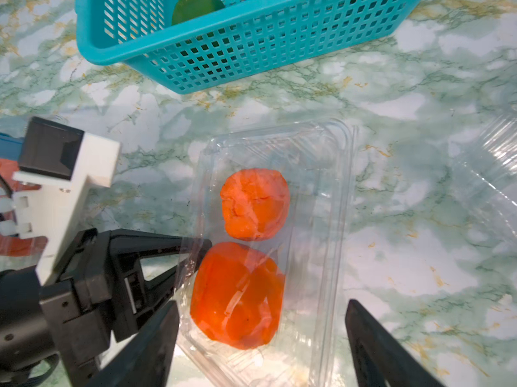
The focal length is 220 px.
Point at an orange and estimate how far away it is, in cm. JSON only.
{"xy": [236, 301], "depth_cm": 15.4}
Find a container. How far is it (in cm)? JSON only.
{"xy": [307, 151], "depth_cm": 24.8}
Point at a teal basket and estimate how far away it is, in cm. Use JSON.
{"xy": [258, 35], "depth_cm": 20.7}
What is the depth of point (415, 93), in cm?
24.2
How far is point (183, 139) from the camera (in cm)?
27.8
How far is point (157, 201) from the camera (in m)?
0.27
